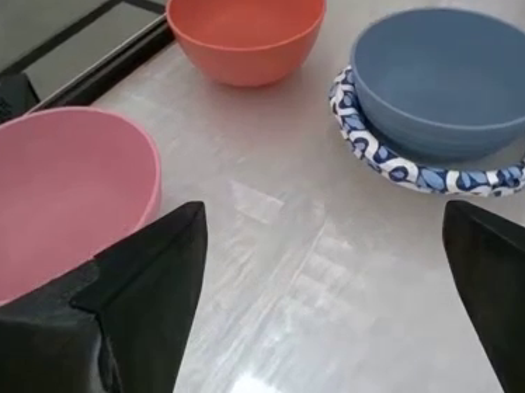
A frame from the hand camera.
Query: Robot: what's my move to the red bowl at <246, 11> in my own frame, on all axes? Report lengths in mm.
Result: 52 to the left, 21 up and 415 forward
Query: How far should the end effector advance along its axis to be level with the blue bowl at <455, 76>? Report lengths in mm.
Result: 317
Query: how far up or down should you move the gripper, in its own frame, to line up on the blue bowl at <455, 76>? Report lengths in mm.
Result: 29 down
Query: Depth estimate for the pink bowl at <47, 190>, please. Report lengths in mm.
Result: 340
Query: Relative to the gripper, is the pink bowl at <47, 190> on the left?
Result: yes
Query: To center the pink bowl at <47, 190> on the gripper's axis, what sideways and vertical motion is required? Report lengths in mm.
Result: 188 to the left and 93 down
